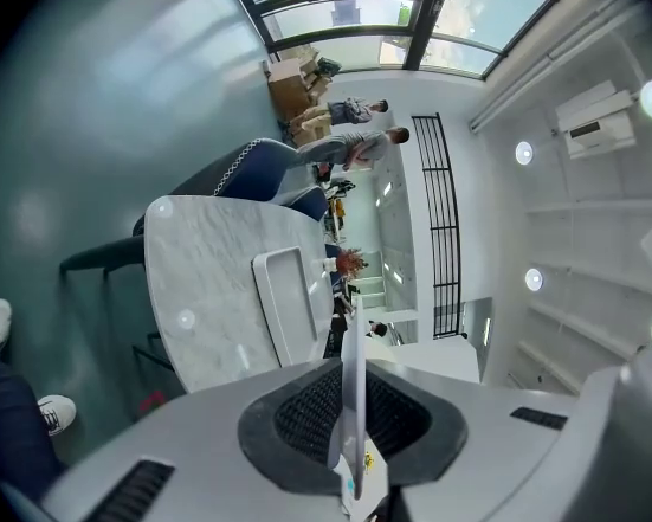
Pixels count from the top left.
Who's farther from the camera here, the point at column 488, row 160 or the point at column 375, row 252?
the point at column 375, row 252
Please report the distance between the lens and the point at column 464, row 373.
2.70 m
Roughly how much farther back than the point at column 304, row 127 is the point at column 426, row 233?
1.33 m
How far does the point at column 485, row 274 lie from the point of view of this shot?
3.60 m
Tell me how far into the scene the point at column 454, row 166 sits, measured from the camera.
3.47 m
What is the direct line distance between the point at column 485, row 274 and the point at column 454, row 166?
2.90 m
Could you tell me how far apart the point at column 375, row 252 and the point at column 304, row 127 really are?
4.96 m
